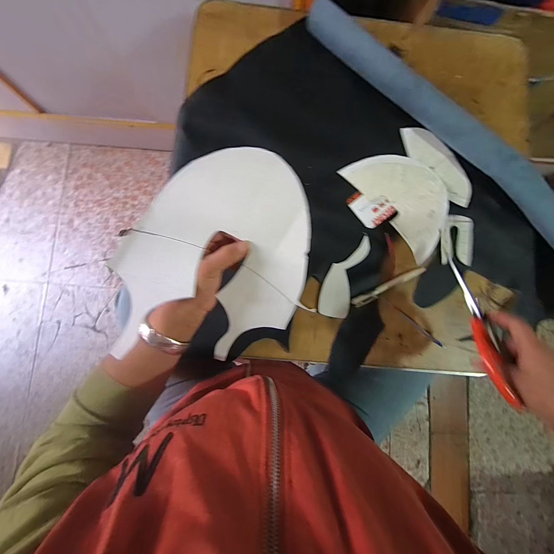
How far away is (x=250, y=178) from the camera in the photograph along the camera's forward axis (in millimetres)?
273

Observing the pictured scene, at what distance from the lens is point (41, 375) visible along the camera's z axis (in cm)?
91.8

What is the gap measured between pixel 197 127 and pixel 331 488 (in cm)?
50.5

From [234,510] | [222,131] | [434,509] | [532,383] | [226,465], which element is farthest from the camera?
[222,131]

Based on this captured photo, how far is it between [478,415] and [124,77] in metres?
1.528

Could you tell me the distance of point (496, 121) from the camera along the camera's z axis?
45.8 centimetres

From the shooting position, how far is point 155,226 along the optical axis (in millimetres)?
276

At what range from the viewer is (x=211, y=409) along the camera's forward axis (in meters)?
0.257

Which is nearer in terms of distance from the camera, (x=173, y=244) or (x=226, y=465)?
(x=226, y=465)

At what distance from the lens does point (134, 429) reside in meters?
0.327

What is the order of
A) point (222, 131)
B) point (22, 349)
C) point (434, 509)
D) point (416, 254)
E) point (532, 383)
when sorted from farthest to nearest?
point (22, 349)
point (222, 131)
point (416, 254)
point (532, 383)
point (434, 509)

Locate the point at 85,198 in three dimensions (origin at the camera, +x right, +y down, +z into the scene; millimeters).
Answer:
(-719, -295, 989)

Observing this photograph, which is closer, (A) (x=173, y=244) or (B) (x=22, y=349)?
(A) (x=173, y=244)

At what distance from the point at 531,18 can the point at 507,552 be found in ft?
4.889

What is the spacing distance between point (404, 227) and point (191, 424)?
392mm

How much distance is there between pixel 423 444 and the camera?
912 mm

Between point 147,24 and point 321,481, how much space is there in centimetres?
90.9

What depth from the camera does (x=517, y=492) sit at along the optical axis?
90.5 centimetres

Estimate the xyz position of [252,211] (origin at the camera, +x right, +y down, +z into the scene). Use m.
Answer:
(-0.027, -0.072, 0.287)

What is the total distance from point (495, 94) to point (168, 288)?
621 mm

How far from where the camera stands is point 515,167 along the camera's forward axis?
0.416 metres

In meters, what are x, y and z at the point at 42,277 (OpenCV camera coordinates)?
(-0.842, 0.001, 0.946)

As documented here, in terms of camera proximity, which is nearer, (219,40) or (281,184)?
(281,184)
